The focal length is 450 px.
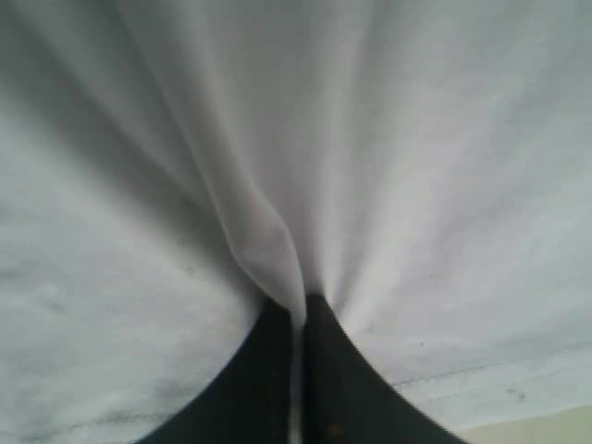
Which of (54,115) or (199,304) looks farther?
(199,304)

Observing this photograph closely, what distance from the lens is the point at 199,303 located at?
0.414 ft

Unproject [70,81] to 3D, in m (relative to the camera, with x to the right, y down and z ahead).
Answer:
(-0.049, -0.027, 0.100)

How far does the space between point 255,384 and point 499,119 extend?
0.279ft

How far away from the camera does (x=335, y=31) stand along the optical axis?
0.10 metres

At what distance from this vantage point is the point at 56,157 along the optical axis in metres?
0.11

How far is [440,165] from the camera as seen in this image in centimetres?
11.8

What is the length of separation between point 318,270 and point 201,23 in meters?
0.07

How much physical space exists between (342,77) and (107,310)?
0.09 meters

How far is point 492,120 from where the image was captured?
114 mm

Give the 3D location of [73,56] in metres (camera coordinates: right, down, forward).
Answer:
(-0.047, -0.031, 0.098)

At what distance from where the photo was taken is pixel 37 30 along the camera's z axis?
9.4cm

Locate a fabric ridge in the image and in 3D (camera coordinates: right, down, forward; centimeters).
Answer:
(268, 240), at (-0.7, 1.0, 11.9)

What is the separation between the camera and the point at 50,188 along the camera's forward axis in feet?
0.36

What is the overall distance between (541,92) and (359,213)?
52 mm

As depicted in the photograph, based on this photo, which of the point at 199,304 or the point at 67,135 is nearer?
the point at 67,135

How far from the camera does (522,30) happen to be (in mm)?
105
